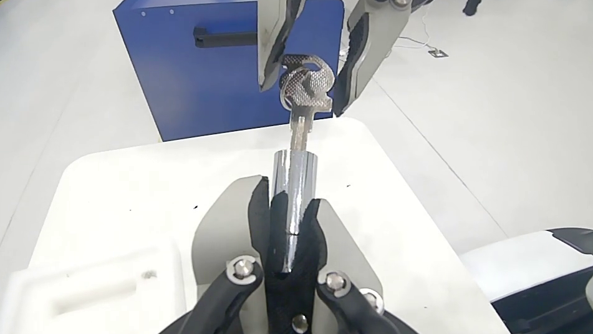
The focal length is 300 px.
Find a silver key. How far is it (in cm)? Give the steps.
Location: (303, 90)
Edge pixels: (282, 102), (332, 102)
Size in pixels = 332 - 282 = 50 px
Real size: about 2.2 cm
Depth = focal length * real size / size in pixels = 300 * 2.2 / 50 = 13.2 cm
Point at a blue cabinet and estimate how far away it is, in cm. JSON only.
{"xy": [221, 34], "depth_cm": 52.8}
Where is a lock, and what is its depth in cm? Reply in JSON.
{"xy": [294, 183], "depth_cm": 12.0}
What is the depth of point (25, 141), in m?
1.577
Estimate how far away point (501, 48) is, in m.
2.381
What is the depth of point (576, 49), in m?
2.420
